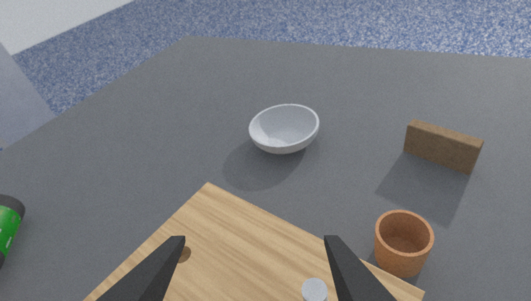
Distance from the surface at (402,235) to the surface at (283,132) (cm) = 18.3
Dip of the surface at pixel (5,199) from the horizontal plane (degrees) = 53
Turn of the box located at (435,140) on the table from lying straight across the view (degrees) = 44
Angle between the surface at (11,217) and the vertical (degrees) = 7
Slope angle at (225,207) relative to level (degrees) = 0
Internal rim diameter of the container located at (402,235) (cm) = 3.4
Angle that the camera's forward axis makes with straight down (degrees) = 50
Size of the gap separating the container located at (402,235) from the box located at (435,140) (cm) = 9.3
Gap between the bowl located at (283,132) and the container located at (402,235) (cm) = 11.9
